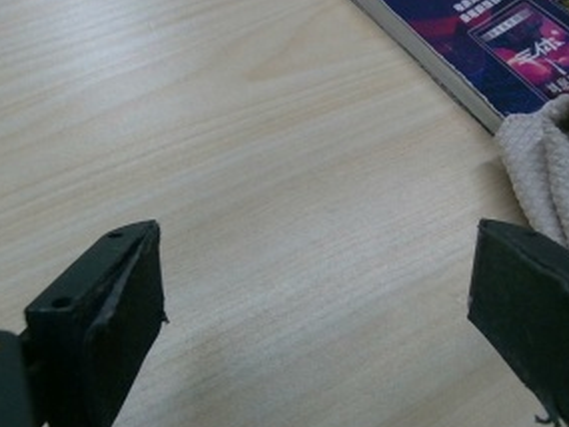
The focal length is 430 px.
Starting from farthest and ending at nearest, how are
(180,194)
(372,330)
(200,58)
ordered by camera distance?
(200,58)
(180,194)
(372,330)

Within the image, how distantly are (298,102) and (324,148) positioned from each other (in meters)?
0.025

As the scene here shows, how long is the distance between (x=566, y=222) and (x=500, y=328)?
0.067m

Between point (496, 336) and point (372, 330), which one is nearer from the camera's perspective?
point (496, 336)

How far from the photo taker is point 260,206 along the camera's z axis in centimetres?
14.7

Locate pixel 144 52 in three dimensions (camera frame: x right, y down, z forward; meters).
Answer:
(-0.060, -0.069, 0.186)

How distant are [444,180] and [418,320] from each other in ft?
0.175

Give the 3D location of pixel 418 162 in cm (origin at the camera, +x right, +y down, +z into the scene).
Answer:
(4.9, -1.9, 15.8)

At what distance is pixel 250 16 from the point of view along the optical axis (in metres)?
0.199

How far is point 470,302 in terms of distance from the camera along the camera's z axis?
95 millimetres

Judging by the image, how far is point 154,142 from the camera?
16.0 cm

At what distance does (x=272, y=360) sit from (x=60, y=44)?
16.3cm

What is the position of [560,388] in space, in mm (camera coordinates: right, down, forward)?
(45, 29, 70)

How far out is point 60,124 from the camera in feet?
0.538

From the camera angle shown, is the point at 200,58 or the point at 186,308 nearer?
the point at 186,308

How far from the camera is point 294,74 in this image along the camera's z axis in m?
0.180

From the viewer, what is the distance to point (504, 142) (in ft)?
0.493

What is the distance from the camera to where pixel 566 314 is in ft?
0.225

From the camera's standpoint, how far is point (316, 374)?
12.0 cm

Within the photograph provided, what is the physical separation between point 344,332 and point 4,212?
0.118 meters

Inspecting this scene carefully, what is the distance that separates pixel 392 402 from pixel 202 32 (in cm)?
16.6

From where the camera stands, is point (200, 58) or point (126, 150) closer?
point (126, 150)

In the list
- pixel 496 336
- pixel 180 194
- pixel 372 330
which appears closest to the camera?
pixel 496 336
